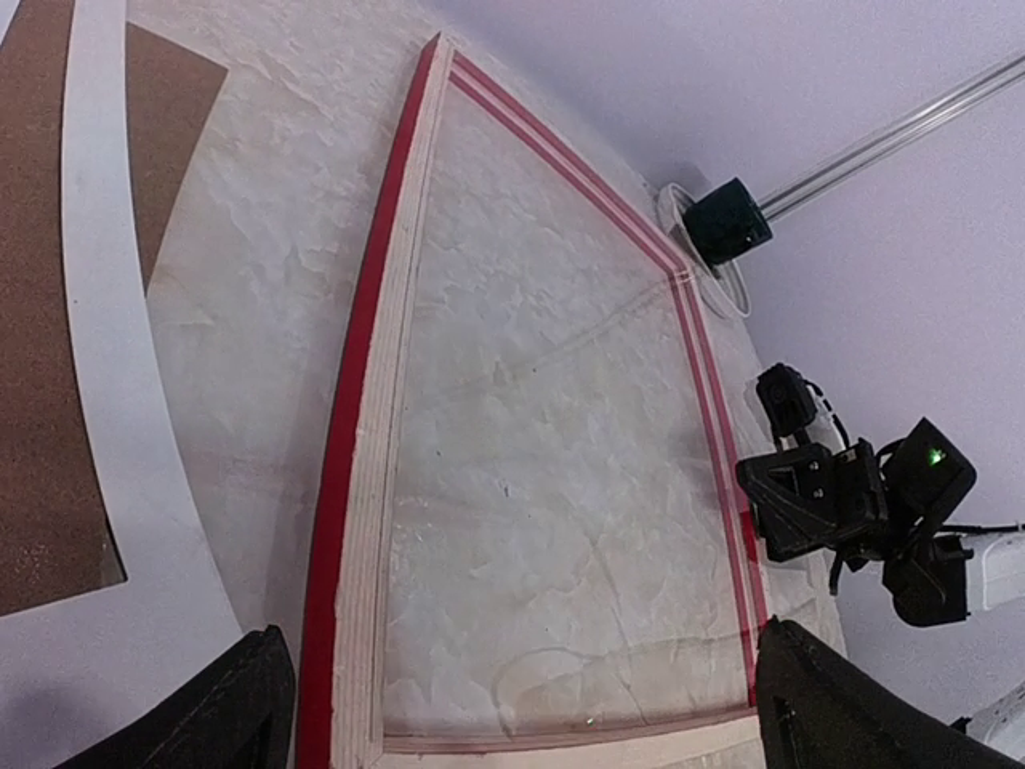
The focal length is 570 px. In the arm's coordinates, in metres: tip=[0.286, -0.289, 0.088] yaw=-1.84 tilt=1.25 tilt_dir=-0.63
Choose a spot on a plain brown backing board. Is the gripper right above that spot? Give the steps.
Plain brown backing board: pixel (55, 537)
Spot straight below the gripper: (348, 683)
Gap right in the picture ≈ -0.079 m
Gap up in the picture ≈ 0.017 m
Picture right, in the arm's axes = (cos(yaw), sin(yaw)) = (cos(-1.84), sin(-1.84)) = (-0.266, -0.964)
Picture up, in the arm's axes = (-sin(yaw), cos(yaw)) = (0.964, -0.266)
Move = gap right × picture right + gap up × picture up = -0.079 × (-0.266, -0.964) + 0.017 × (0.964, -0.266) = (0.037, 0.072) m
Goal = tip + move = (0.286, -0.289) + (0.037, 0.072) = (0.323, -0.217) m
Length of the move = √(0.037² + 0.072²) = 0.081 m
Lined up (within 0.02 m)? 0.081 ≥ 0.02, so no
